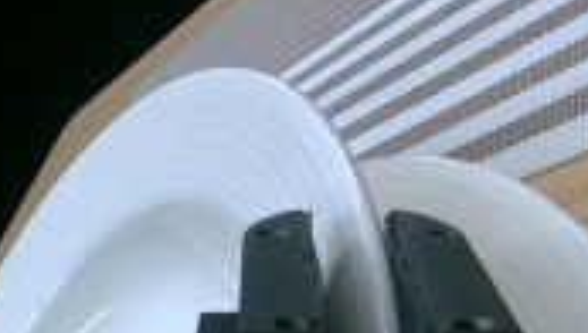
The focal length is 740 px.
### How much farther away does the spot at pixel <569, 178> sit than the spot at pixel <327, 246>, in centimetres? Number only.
9.7

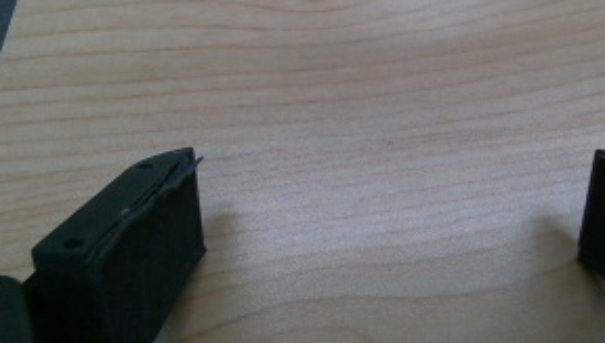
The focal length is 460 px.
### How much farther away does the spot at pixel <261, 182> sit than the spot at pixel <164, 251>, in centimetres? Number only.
3.1

